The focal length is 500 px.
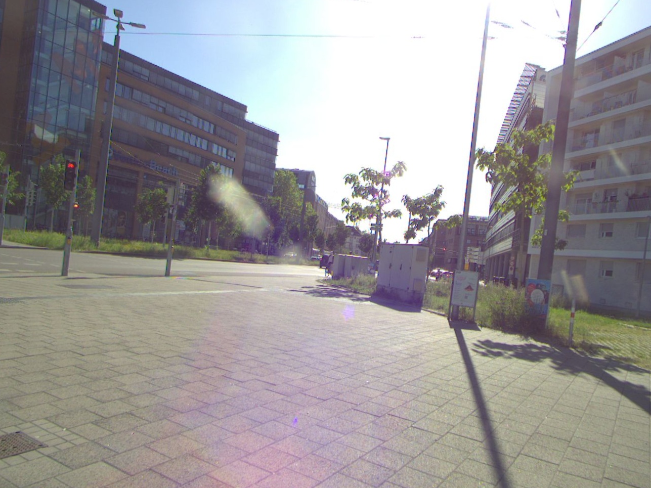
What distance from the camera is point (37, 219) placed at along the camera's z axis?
65116 mm

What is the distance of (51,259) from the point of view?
2050 centimetres

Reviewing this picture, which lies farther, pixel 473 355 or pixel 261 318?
pixel 261 318

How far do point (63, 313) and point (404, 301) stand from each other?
35.0ft

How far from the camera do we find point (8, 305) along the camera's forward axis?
8550 mm

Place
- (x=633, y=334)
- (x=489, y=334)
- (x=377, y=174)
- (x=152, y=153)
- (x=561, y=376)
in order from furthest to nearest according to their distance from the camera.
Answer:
(x=152, y=153)
(x=377, y=174)
(x=633, y=334)
(x=489, y=334)
(x=561, y=376)

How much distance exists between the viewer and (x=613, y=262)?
3959cm

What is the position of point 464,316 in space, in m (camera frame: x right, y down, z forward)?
(3.68, 1.86, 12.94)

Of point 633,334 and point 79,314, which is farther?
point 633,334

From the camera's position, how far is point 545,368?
725cm

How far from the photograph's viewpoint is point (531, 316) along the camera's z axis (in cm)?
1150

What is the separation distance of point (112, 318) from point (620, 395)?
7.47 metres

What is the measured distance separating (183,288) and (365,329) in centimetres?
669

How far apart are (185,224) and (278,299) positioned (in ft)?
220

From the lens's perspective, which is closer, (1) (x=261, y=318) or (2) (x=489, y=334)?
(1) (x=261, y=318)

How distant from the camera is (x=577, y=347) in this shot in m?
9.67

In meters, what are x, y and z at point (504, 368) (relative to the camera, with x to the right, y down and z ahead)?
(2.56, 1.72, 6.96)

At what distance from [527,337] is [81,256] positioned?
21178 mm

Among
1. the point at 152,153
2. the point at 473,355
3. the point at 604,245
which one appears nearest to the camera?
the point at 473,355

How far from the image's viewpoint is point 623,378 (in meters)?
7.11

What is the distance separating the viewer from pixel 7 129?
208ft

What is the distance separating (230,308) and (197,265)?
19.2 meters

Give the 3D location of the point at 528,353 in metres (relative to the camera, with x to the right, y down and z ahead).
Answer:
(3.56, 1.85, 8.50)
